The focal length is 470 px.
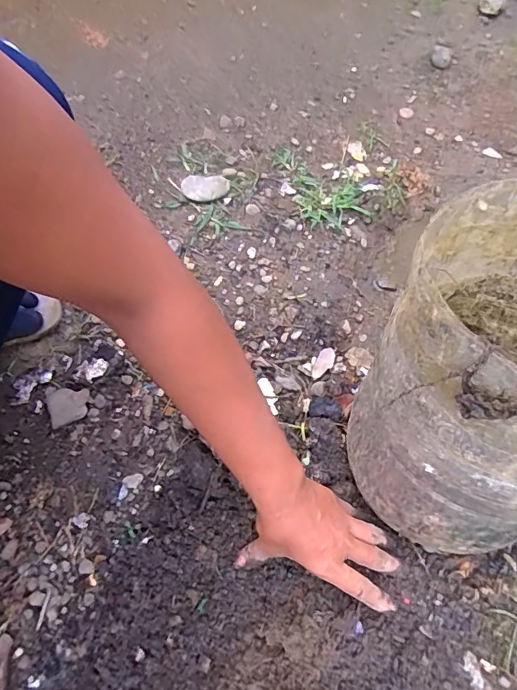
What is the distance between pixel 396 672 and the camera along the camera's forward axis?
1.372 feet

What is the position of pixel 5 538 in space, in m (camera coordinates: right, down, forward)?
(-0.242, 0.185, 0.450)

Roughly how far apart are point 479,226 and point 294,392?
266 millimetres

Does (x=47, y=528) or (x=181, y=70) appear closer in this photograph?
(x=47, y=528)

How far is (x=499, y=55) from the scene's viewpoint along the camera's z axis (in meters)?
0.857

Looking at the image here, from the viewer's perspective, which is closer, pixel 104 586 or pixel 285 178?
pixel 104 586

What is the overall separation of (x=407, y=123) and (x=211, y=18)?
0.421 m

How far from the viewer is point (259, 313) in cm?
57.4

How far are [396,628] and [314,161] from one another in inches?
23.96

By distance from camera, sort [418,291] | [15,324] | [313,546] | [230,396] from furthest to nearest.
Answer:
[15,324], [313,546], [230,396], [418,291]

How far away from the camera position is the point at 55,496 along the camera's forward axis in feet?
1.539

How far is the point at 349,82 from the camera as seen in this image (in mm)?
806

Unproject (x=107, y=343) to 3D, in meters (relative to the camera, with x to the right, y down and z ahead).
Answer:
(-0.177, -0.002, 0.551)

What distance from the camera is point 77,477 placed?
47.8cm

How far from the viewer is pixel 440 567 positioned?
0.448m

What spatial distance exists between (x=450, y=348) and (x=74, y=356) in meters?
0.431

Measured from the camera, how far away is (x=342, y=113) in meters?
0.763

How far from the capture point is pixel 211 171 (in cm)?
68.7

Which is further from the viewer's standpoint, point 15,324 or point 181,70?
point 181,70

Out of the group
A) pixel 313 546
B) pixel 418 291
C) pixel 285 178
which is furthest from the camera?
pixel 285 178

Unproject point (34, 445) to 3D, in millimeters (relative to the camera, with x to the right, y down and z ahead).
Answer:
(-236, 106, 495)

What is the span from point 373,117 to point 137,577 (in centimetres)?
73.2

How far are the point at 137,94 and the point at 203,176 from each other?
23.8cm
